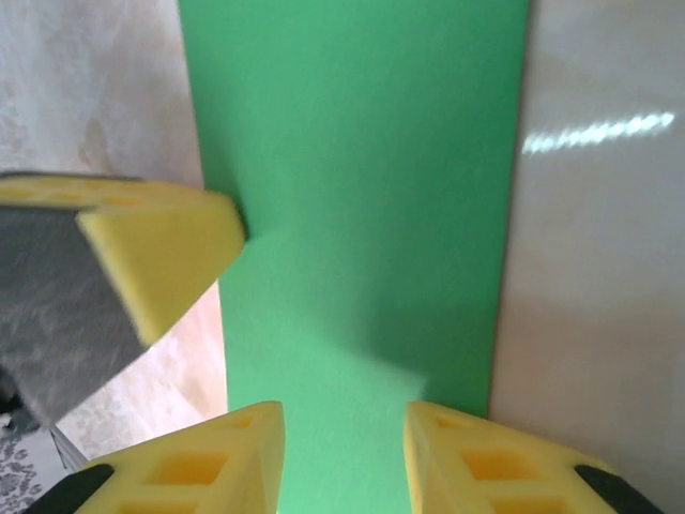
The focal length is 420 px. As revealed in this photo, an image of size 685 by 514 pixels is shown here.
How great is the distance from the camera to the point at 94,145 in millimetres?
178

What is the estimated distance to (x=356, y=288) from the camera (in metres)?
0.098

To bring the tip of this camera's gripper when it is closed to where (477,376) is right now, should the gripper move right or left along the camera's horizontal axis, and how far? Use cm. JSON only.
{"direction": "right", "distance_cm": 2.6}

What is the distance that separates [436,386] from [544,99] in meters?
0.059

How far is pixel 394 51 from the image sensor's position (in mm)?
75

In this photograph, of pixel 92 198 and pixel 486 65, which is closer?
pixel 486 65

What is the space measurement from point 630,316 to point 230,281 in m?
0.108

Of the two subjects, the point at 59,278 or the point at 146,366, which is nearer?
the point at 59,278

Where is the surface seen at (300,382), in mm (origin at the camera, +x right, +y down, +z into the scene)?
(-13, 36, 125)

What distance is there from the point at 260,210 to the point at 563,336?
3.08 inches

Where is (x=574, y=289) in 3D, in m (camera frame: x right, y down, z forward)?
(0.036, 0.004, 0.066)

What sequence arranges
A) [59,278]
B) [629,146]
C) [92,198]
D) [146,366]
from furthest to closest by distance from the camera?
[146,366]
[92,198]
[59,278]
[629,146]

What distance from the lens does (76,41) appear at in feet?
0.530

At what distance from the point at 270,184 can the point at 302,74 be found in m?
0.029

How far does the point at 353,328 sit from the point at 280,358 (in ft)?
0.119

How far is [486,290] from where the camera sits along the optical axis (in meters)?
0.076

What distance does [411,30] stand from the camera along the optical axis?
7.1 centimetres

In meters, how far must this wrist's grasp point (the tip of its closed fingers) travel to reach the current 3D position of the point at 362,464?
0.032

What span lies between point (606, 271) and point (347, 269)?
5.3cm

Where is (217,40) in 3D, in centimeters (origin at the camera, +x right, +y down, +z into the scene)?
(-3.2, -5.6, 10.6)

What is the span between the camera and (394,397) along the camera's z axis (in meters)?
0.100

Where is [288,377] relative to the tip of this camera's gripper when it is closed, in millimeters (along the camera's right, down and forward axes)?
(-17, 0, 35)

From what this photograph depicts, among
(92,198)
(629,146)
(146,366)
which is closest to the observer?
(629,146)

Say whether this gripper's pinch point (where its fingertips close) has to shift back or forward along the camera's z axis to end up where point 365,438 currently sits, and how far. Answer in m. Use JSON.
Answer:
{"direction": "forward", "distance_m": 0.019}

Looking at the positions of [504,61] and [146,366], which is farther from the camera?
[146,366]

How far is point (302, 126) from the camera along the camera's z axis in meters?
0.095

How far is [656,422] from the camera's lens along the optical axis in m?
0.063
